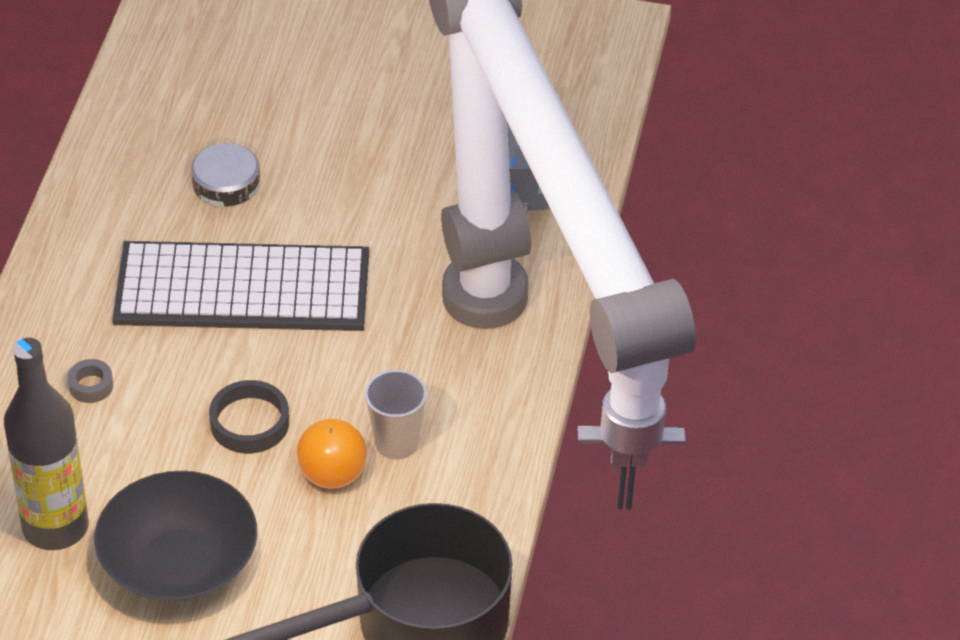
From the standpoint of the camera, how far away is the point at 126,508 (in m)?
3.369

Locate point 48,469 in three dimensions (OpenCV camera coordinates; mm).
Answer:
(-469, 163, 3261)

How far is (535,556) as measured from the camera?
455.8 cm

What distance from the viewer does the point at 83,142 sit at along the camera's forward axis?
380.0cm

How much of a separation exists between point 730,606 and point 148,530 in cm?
136.1

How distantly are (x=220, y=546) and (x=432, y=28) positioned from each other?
893mm

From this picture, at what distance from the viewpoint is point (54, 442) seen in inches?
127.32

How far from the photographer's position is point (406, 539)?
10.913ft

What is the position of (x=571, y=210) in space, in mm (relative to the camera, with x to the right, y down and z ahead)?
(95, -114, 3116)

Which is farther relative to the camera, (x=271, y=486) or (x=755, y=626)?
(x=755, y=626)

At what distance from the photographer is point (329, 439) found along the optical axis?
338.3 centimetres

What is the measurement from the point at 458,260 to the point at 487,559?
391 mm

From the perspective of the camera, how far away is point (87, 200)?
3.732 metres

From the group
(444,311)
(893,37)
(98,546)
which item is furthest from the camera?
(893,37)

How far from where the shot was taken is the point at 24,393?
126.06 inches

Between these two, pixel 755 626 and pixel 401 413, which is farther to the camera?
pixel 755 626

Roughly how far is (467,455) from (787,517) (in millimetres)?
1257
